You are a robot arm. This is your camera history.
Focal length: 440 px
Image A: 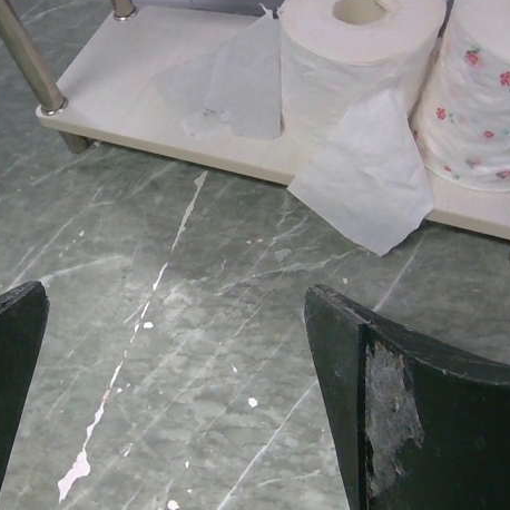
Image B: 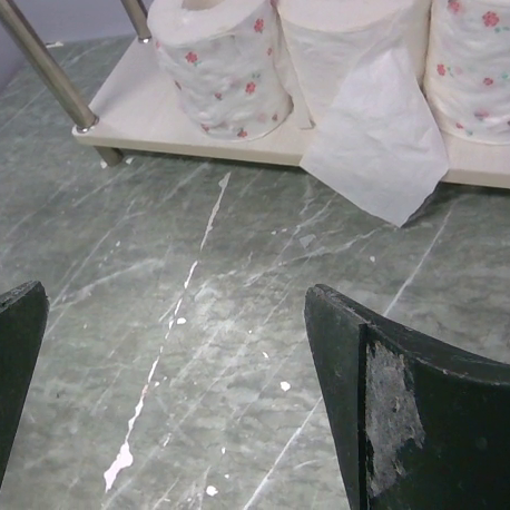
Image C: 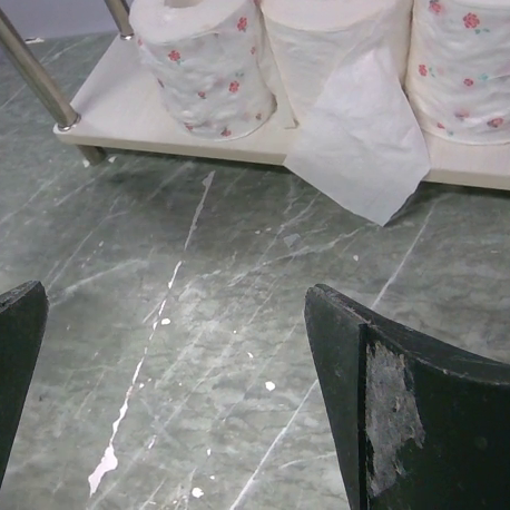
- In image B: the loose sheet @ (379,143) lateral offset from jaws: 14.1 cm to the right.
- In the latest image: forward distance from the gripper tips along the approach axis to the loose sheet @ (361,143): 18.0 cm.
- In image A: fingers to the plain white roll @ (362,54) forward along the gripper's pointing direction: 19.3 cm.
